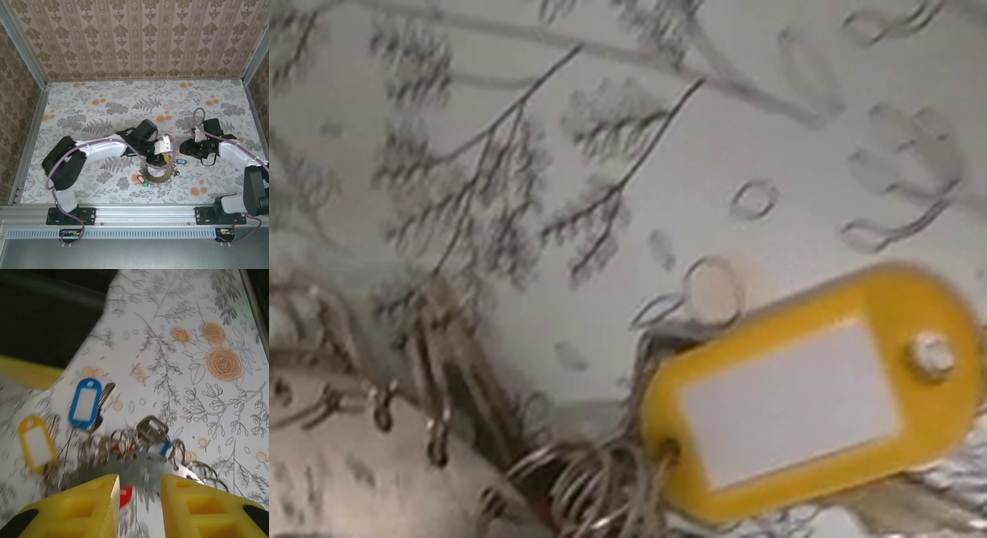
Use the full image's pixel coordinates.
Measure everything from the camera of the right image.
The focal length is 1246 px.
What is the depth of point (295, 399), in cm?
19.1
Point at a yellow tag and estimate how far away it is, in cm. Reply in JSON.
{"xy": [797, 390], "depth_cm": 15.0}
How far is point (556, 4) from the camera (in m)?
0.163
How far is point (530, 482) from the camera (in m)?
0.173
